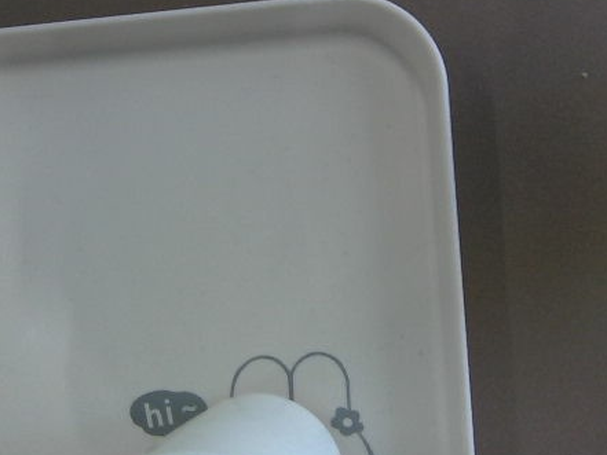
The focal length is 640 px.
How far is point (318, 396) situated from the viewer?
0.223 metres

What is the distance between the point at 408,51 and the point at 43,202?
0.143 meters

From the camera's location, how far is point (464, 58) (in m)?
0.221

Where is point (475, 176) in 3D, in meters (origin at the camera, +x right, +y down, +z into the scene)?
(0.059, -0.018, 0.220)

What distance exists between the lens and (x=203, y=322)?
0.228 m

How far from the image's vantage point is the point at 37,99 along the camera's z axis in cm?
23.5

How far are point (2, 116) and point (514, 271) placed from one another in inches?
7.67

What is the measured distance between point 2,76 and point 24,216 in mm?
54

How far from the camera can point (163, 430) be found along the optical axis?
0.229 meters

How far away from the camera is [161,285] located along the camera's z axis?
229mm

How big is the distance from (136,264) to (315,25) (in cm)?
10.7

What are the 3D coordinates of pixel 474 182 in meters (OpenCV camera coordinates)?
(0.059, -0.016, 0.220)

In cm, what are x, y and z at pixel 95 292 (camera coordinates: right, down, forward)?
(-7.6, 2.4, 23.2)

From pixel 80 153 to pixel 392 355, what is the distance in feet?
0.442

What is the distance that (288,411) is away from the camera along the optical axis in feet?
0.709

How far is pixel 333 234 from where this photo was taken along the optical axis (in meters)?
0.223

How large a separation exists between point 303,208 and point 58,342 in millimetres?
103

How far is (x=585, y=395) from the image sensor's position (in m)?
0.215
